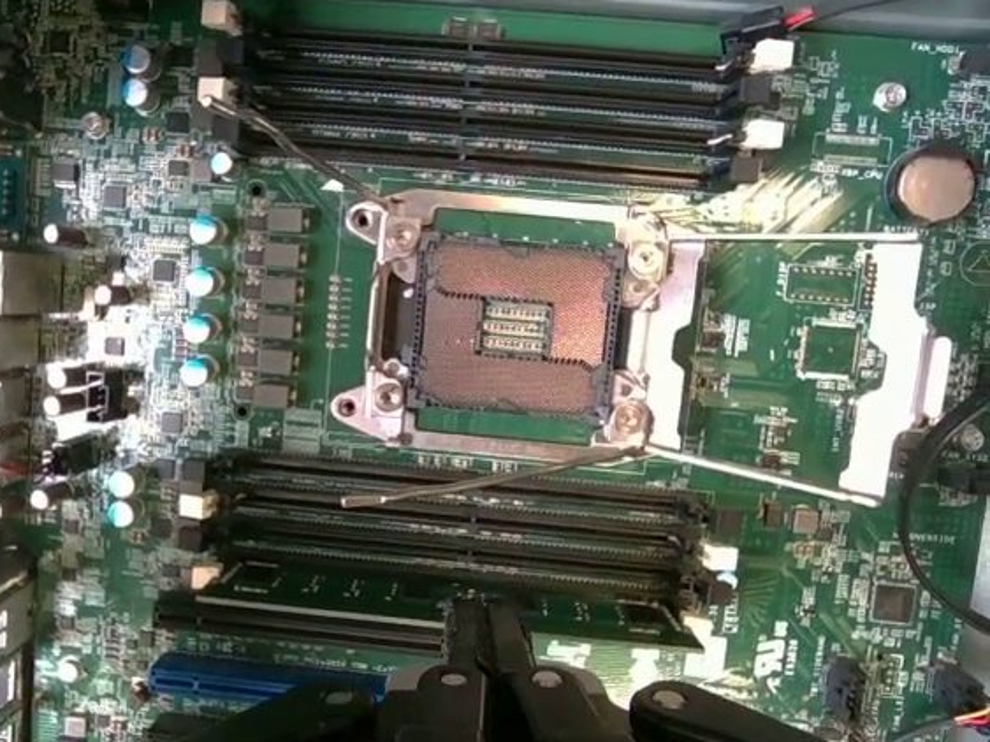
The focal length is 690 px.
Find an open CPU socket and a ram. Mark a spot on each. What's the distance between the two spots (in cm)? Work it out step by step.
Open CPU socket: at (498, 324), depth ≈ 20.4 cm
Ram: at (305, 596), depth ≈ 18.9 cm
Offset across the image ≈ 9.3 cm
Depth offset = 20.4 - 18.9 = 1.5 cm
Total distance = √(offset across the image² + depth offset²) = √(9.3² + 1.5²) = 9.4 cm
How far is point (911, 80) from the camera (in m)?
0.192
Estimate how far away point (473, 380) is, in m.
0.205
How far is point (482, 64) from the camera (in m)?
0.197
